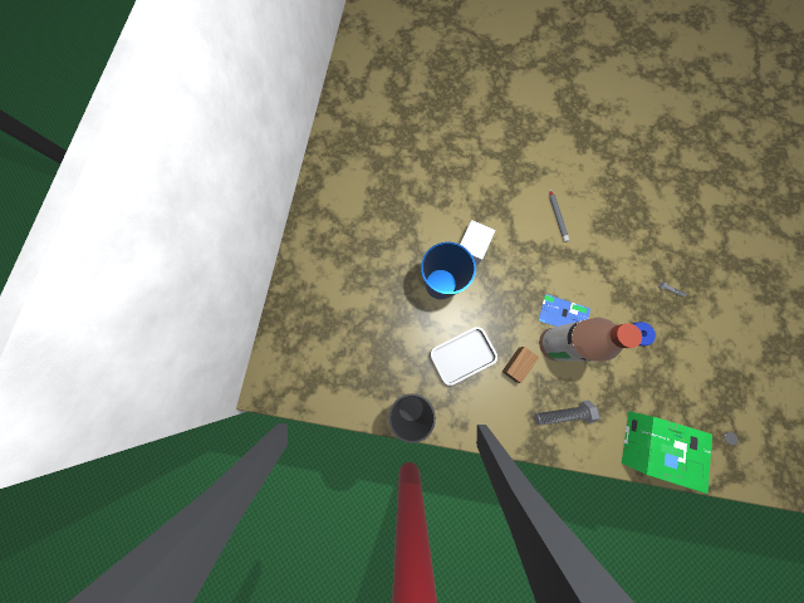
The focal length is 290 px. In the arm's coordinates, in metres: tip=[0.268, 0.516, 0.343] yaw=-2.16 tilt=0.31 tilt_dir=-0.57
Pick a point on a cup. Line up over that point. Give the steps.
Cup: pixel (412, 417)
Going straight down, the gripper lands at: (398, 381)
Gap right in the image ≈ 0.025 m
Gap up in the image ≈ -0.060 m
Image right, in the arm's axes = (cos(yaw), sin(yaw)) = (cos(-2.16), sin(-2.16)) = (-0.556, -0.831)
Image up, in the arm's axes = (-sin(yaw), cos(yaw)) = (0.831, -0.556)
Move = gap right × image right + gap up × image up = 0.025 × (-0.556, -0.831) + (-0.060) × (0.831, -0.556) = (-0.064, 0.013) m
Goal = tip + move = (0.268, 0.516) + (-0.064, 0.013) = (0.204, 0.529) m
Length of the move = √((-0.064)² + 0.013²) = 0.065 m
Already lined up (within 0.02 m)? 0.065 ≥ 0.02, so no
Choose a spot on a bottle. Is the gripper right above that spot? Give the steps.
Bottle: pixel (588, 341)
Going straight down, the gripper lands at: (398, 381)
Gap right in the image ≈ 0.263 m
Gap up in the image ≈ 0.063 m
Image right, in the arm's axes = (cos(yaw), sin(yaw)) = (cos(-2.16), sin(-2.16)) = (-0.556, -0.831)
Image up, in the arm's axes = (-sin(yaw), cos(yaw)) = (0.831, -0.556)
Move = gap right × image right + gap up × image up = 0.263 × (-0.556, -0.831) + 0.063 × (0.831, -0.556) = (-0.094, -0.254) m
Goal = tip + move = (0.268, 0.516) + (-0.094, -0.254) = (0.174, 0.262) m
Length of the move = √((-0.094)² + (-0.254)²) = 0.271 m
Lined up (within 0.02 m)? 0.271 ≥ 0.02, so no
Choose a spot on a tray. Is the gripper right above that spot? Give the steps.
Tray: pixel (464, 356)
Going straight down, the gripper lands at: (398, 381)
Gap right in the image ≈ 0.119 m
Gap up in the image ≈ 0.046 m
Image right, in the arm's axes = (cos(yaw), sin(yaw)) = (cos(-2.16), sin(-2.16)) = (-0.556, -0.831)
Image up, in the arm's axes = (-sin(yaw), cos(yaw)) = (0.831, -0.556)
Move = gap right × image right + gap up × image up = 0.119 × (-0.556, -0.831) + 0.046 × (0.831, -0.556) = (-0.028, -0.124) m
Goal = tip + move = (0.268, 0.516) + (-0.028, -0.124) = (0.240, 0.392) m
Length of the move = √((-0.028)² + (-0.124)²) = 0.127 m
Lined up (within 0.02 m)? 0.127 ≥ 0.02, so no
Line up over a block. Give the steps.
Block: pixel (520, 364)
Going straight down, the gripper lands at: (398, 381)
Gap right in the image ≈ 0.210 m
Gap up in the image ≈ 0.030 m
Image right, in the arm's axes = (cos(yaw), sin(yaw)) = (cos(-2.16), sin(-2.16)) = (-0.556, -0.831)
Image up, in the arm's axes = (-sin(yaw), cos(yaw)) = (0.831, -0.556)
Move = gap right × image right + gap up × image up = 0.210 × (-0.556, -0.831) + 0.030 × (0.831, -0.556) = (-0.092, -0.191) m
Goal = tip + move = (0.268, 0.516) + (-0.092, -0.191) = (0.176, 0.325) m
Length of the move = √((-0.092)² + (-0.191)²) = 0.212 m
Already lined up (within 0.02 m)? 0.212 ≥ 0.02, so no
